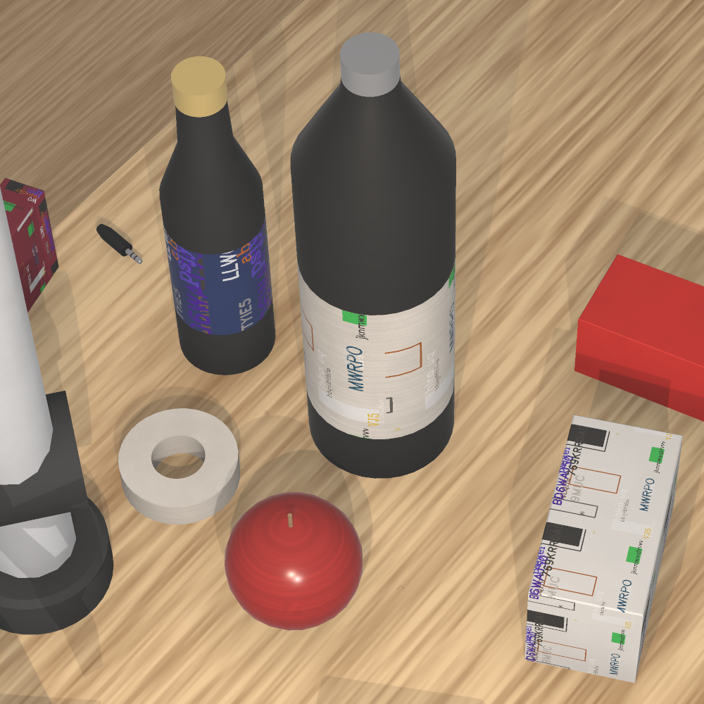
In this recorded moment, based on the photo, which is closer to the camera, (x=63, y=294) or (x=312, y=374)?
(x=312, y=374)

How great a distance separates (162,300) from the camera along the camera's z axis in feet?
4.988

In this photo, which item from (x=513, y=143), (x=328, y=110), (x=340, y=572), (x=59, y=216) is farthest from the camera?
(x=59, y=216)

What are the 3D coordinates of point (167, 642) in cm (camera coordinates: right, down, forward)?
(-10.5, 16.5, 136.6)

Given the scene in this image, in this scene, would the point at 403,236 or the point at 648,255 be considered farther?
the point at 648,255

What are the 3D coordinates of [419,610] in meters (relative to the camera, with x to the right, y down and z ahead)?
(0.039, 0.148, 1.374)

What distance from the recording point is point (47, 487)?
1.282 m

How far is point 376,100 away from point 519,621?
329 millimetres

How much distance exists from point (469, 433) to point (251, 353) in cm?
14.2

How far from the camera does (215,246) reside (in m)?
1.386

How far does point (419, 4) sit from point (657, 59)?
0.171 meters

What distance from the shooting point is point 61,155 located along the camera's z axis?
274.7 centimetres

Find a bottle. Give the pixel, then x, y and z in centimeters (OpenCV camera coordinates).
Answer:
[376, 268], at (1.3, -4.4, 127.8)

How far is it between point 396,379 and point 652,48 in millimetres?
406

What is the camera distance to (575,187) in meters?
1.568

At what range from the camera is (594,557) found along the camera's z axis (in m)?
1.308

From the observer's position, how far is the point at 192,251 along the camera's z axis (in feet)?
4.570

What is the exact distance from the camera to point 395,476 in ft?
4.694

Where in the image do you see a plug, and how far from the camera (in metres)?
[117, 242], 1.539 metres
